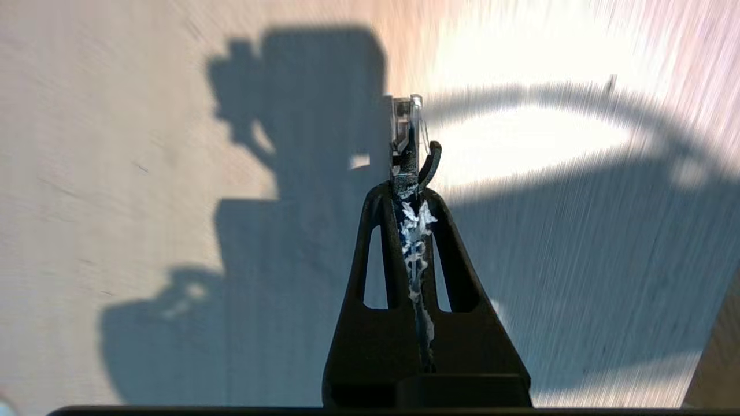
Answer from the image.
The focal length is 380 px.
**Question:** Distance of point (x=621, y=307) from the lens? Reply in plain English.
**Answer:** The range from the camera to point (x=621, y=307) is 16.2 cm.

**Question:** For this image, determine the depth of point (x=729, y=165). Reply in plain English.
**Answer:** The range from the camera to point (x=729, y=165) is 14.0 cm.

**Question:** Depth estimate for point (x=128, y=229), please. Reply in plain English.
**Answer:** Point (x=128, y=229) is at a depth of 17.7 cm.

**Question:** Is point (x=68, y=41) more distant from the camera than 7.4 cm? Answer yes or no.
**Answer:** yes

